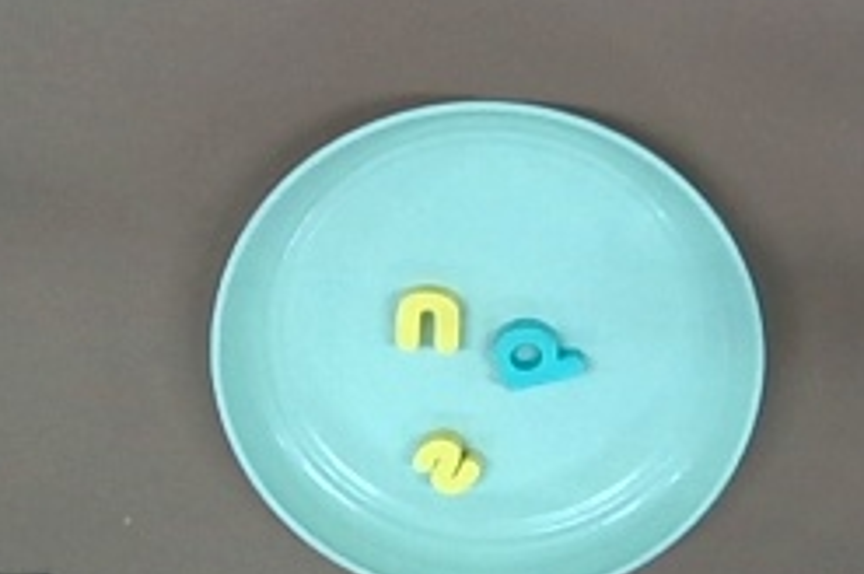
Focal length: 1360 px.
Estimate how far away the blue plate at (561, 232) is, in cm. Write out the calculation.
Physical span ≈ 19.6 cm
Edges: (215, 353), (760, 353)
Apparent span = 760 - 215 = 545 px
Distance from the camera = focal length × physical span / apparent span = 1360 × 19.6 / 545 = 48.9 cm
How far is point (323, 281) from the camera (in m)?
0.498
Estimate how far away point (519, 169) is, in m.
0.484
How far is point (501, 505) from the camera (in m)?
0.522
